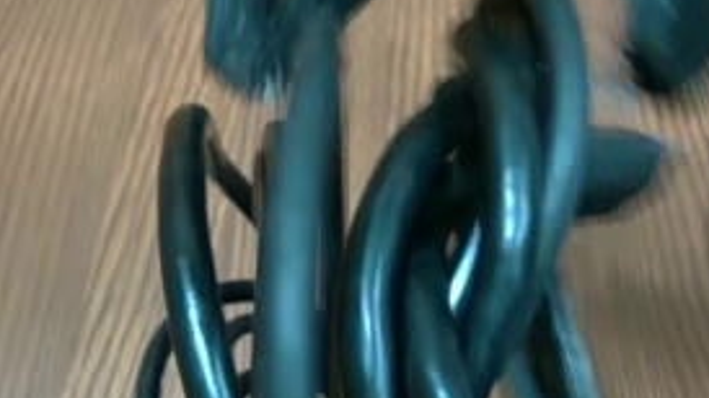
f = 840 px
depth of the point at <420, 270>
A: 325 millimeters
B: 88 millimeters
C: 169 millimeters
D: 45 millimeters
B: 88 millimeters
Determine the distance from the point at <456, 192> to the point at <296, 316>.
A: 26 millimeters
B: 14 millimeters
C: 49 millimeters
A: 26 millimeters
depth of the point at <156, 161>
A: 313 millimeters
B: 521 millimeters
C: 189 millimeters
B: 521 millimeters
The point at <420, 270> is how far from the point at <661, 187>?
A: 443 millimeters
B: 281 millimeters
A: 443 millimeters
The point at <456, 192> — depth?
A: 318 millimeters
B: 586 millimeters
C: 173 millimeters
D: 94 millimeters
D: 94 millimeters
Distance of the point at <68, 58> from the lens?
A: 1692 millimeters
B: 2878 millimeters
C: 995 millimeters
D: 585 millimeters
D: 585 millimeters
